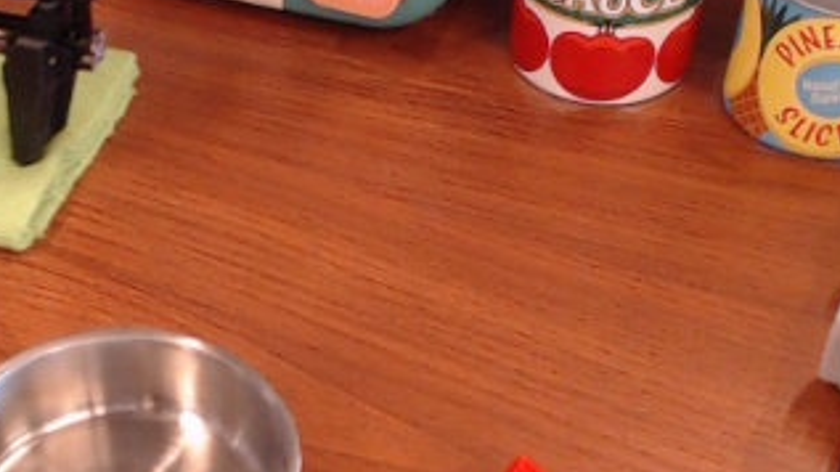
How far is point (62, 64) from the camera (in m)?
0.521
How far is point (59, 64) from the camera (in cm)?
51.9
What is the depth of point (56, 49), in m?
0.514
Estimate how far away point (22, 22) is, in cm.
51.8
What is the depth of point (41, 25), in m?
0.509
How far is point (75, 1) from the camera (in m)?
0.504
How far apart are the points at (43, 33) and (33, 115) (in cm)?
3.0
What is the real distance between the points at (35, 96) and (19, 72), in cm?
0.9
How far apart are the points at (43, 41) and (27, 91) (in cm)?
2.0
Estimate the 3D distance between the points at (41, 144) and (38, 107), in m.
0.016
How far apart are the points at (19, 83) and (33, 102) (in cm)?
0.7
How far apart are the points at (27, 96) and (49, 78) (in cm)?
1.1
